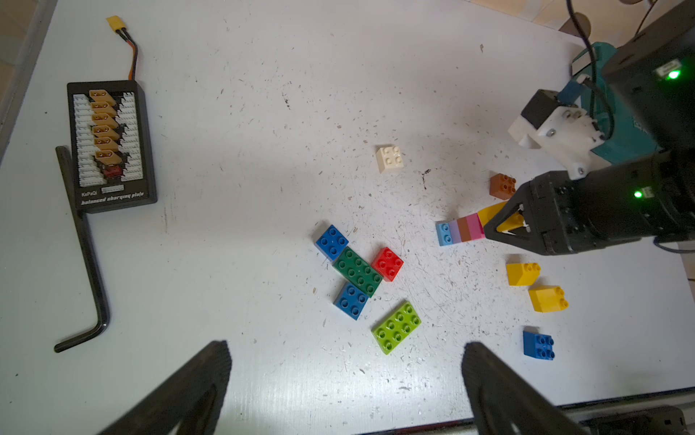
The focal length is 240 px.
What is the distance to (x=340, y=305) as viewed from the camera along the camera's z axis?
30.0 centimetres

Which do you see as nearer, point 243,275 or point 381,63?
point 243,275

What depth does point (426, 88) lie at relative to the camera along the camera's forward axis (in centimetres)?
42.6

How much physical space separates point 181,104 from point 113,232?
169mm

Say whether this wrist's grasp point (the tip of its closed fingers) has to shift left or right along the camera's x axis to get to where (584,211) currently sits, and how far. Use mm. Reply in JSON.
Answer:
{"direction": "right", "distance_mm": 202}

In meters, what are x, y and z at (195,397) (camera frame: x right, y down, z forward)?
(-0.047, 0.052, 0.075)

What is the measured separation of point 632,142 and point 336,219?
1.879ft

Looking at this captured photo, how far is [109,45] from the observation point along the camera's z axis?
31.2cm

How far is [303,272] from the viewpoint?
0.310 m

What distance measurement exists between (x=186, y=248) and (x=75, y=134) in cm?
16.4

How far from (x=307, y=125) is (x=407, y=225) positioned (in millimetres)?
203

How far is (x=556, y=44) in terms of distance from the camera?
0.549 metres

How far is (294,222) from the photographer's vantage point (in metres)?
0.321

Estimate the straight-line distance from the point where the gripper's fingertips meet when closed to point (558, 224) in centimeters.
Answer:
21.6

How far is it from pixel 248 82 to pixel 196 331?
31.2 cm

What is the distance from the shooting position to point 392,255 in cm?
32.6

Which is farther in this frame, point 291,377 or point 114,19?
point 114,19

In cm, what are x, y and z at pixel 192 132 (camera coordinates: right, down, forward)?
(-20.0, -10.4, 31.5)

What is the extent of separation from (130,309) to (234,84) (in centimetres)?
29.1

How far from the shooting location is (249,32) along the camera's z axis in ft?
1.202

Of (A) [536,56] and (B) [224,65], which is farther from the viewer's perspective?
(A) [536,56]

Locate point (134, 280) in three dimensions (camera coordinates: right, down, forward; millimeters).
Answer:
(-234, 64, 267)

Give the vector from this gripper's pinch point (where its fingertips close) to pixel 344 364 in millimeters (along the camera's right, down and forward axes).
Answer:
(-3, 120, 204)

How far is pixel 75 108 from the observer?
27.2cm

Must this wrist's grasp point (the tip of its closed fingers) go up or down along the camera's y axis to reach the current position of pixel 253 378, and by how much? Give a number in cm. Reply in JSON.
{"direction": "down", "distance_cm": 12.0}

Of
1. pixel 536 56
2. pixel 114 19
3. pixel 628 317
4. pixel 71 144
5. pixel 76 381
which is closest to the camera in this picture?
pixel 76 381

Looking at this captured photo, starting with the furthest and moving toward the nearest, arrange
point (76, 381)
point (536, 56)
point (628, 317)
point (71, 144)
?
point (536, 56) > point (628, 317) > point (71, 144) > point (76, 381)
